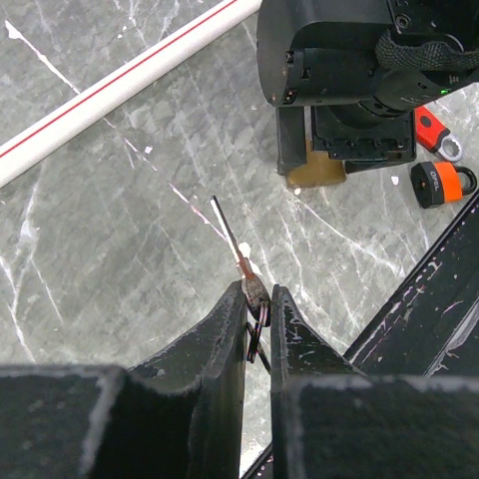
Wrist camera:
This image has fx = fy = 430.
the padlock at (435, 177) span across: 42 mm
